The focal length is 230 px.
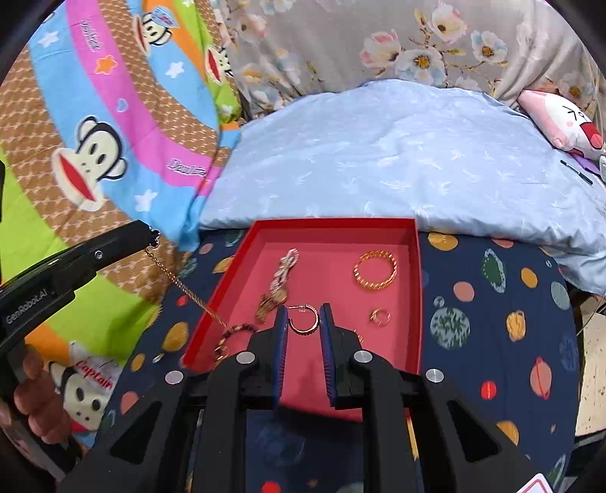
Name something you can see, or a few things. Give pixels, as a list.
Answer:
- hoop earring (303, 319)
- gold chain (189, 292)
- gold bangle (375, 270)
- red tray (413, 288)
- small ring (380, 317)

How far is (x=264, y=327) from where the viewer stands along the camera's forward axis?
0.288 m

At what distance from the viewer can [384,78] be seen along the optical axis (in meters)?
0.749

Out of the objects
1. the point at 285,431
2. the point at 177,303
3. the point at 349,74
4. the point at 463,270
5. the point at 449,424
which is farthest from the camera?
the point at 349,74

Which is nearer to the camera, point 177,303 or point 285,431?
point 285,431

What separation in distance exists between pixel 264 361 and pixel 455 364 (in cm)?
22.3

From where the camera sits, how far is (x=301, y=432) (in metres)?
0.187

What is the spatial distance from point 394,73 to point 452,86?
0.856 ft

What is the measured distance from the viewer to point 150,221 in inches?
16.56

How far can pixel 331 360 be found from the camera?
0.264 ft

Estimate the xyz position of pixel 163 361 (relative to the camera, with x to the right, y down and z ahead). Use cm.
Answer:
(-21.2, 16.0, 28.1)

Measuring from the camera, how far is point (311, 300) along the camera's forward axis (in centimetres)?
29.8

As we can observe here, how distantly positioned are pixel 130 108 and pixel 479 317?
0.826 m

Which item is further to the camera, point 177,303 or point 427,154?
point 427,154

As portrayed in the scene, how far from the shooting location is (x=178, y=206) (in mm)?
434

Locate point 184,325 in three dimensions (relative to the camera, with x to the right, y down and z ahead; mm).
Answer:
(-186, 109, 319)

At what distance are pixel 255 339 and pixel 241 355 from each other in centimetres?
1.5

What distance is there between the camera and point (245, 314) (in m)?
0.307
